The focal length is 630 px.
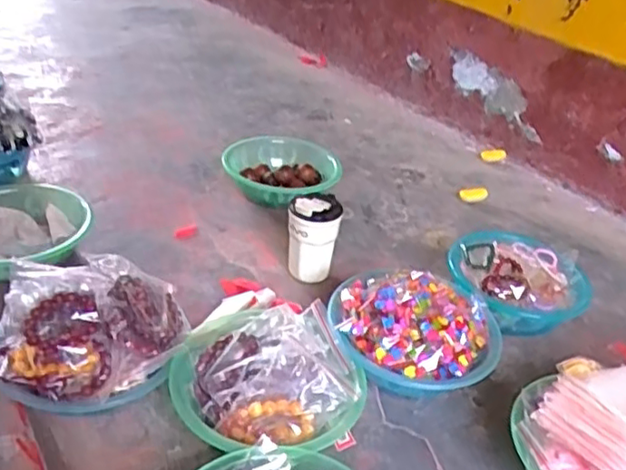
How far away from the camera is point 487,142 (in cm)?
163.7

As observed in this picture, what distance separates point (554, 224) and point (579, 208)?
0.136m

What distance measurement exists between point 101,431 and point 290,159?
0.701 metres

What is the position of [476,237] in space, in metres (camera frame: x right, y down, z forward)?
(0.282, 0.004, 1.091)

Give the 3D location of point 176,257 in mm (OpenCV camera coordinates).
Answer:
(-248, 40, 1149)

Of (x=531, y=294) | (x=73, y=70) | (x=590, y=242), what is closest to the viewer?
(x=531, y=294)

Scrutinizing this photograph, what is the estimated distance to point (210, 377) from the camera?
0.788 m

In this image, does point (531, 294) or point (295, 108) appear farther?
point (295, 108)

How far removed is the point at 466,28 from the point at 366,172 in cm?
46.9

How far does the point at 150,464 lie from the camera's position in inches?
29.54

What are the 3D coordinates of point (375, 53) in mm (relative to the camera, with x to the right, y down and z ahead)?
(174, -507, 1773)

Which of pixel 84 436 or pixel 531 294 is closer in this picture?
pixel 84 436

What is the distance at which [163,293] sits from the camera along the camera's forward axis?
2.767 ft

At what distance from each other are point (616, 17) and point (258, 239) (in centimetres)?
84.9

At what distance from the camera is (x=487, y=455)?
801 millimetres

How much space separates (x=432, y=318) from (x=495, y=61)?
0.905m

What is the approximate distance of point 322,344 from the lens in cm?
82.1

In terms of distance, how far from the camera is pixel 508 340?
985mm

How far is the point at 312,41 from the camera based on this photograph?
2058 millimetres

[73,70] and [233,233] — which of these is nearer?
[233,233]

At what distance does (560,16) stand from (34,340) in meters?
1.204

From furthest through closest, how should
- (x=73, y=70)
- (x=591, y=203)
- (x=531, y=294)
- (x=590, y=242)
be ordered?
(x=73, y=70) > (x=591, y=203) > (x=590, y=242) > (x=531, y=294)

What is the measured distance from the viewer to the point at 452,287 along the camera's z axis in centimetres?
91.7
